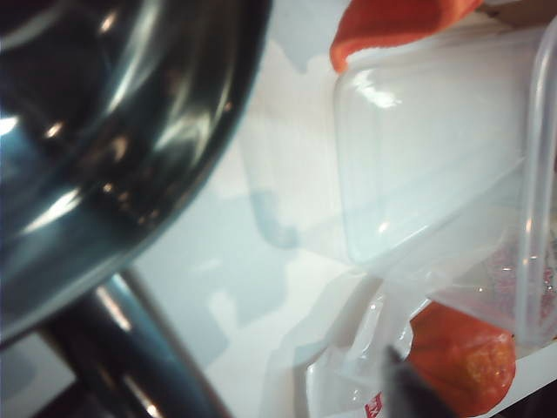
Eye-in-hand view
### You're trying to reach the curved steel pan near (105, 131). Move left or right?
Left for the curved steel pan near (105, 131).

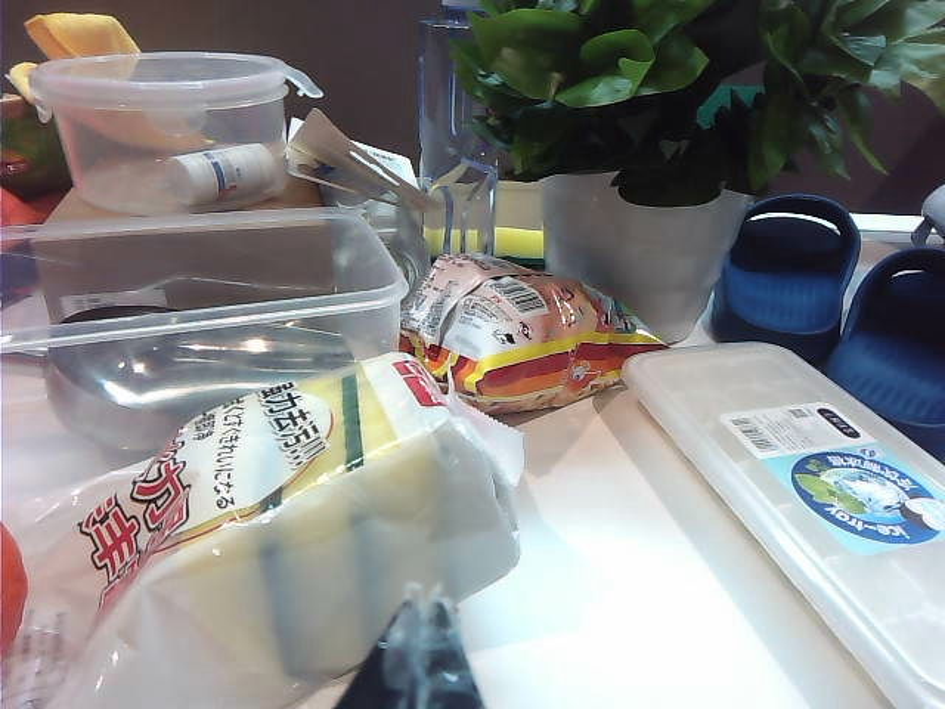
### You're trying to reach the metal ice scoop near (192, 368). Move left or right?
Left for the metal ice scoop near (192, 368).

